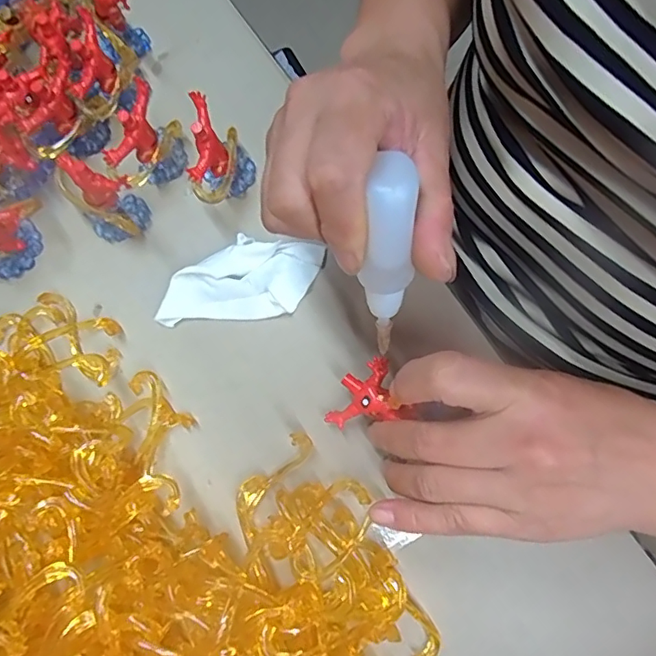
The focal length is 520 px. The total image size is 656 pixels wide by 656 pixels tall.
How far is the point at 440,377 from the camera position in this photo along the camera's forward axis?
199 millimetres

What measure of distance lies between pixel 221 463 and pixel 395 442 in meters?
0.10

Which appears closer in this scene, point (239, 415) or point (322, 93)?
point (322, 93)

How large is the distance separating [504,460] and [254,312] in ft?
0.53

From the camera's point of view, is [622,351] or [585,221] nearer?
[585,221]

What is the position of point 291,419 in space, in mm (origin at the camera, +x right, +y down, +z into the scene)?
(-20, 51, 286)

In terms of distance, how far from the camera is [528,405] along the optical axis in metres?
0.20

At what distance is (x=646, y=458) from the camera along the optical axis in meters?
0.21

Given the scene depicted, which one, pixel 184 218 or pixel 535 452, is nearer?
pixel 535 452

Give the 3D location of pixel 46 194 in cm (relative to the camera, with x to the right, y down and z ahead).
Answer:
(-17.6, -8.3, 32.2)

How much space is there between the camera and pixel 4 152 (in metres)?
0.30

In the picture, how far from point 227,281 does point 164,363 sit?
60mm

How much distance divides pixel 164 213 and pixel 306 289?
0.11 metres

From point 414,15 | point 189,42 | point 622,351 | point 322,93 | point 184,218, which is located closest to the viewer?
point 322,93

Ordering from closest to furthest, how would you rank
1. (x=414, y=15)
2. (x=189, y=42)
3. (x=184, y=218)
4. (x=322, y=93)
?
(x=322, y=93), (x=414, y=15), (x=184, y=218), (x=189, y=42)

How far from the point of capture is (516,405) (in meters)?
0.20

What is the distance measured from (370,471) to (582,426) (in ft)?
0.37

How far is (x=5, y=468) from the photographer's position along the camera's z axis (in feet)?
0.80

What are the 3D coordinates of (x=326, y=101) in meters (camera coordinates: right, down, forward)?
(-0.001, -0.083, 0.187)

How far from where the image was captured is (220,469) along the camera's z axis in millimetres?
283

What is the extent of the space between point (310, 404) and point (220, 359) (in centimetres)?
5.9

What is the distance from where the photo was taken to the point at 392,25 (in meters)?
0.25

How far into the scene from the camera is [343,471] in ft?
0.91
